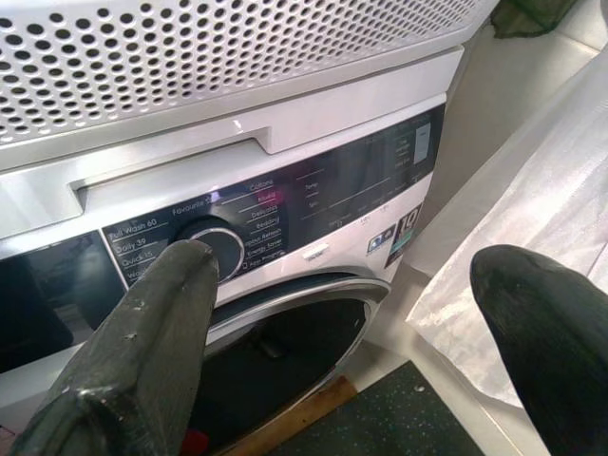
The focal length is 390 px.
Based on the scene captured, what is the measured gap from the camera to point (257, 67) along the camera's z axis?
0.692ft

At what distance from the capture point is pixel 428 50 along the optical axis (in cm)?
30.6

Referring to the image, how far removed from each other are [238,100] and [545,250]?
0.345 meters

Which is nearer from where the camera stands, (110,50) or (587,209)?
(110,50)

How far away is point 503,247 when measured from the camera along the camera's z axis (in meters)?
0.094

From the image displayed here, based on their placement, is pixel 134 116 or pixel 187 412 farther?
pixel 134 116

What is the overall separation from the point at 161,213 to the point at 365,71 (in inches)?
6.83

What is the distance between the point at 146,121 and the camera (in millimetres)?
197

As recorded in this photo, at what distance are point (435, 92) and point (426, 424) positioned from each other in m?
0.681

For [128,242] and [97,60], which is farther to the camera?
[128,242]

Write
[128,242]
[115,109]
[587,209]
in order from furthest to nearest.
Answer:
[587,209] > [128,242] > [115,109]

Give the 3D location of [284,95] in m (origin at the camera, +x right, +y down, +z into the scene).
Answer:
(-0.017, -0.086, 0.246)

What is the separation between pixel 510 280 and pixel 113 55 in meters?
0.168

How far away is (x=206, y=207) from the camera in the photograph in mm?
265

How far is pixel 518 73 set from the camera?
17.06 inches

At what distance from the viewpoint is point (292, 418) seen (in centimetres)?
81.2

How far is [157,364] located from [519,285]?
7.1cm

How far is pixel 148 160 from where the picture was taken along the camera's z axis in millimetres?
220

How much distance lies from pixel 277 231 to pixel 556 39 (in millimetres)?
347

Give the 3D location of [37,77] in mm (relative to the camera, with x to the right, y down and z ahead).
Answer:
(-104, -58, 145)

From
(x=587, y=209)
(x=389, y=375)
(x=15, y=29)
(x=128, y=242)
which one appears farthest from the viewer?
(x=389, y=375)

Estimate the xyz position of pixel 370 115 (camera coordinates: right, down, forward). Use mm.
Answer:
(51, -96, 327)

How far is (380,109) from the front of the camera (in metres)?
0.332
